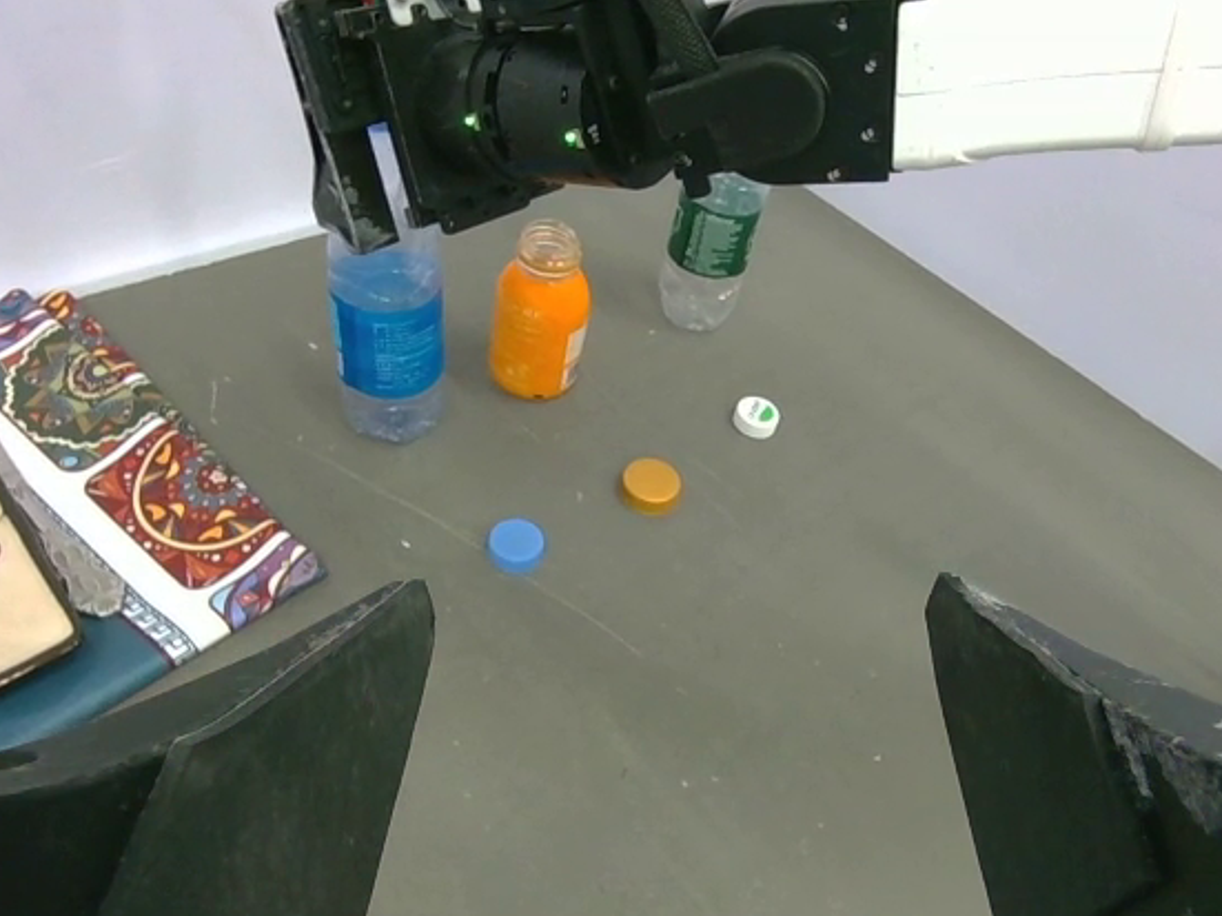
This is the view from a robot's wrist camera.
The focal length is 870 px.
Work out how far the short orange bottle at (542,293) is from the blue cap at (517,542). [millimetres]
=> Just about 160 millimetres.
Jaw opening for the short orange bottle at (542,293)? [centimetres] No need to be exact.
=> Around 6 centimetres, I'd say.
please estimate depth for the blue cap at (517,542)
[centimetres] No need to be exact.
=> 51 centimetres.
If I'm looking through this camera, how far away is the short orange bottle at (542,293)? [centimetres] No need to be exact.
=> The camera is 55 centimetres from the short orange bottle at (542,293).
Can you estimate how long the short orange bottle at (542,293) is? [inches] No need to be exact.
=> I'd say 5 inches.
